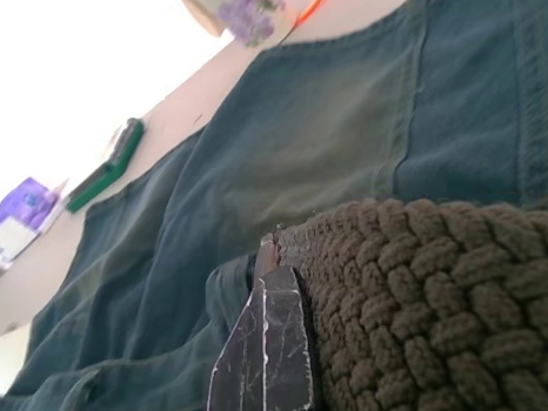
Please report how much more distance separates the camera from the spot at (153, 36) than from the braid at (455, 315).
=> 78.4 centimeters.
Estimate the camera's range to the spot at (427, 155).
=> 21.7 centimeters.
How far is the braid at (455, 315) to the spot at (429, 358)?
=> 0.7 centimeters.
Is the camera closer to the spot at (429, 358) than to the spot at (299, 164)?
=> Yes.
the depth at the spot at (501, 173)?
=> 18.0 centimeters.
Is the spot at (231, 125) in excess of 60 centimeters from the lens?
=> No.
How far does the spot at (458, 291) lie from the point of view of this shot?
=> 6.4 centimeters.
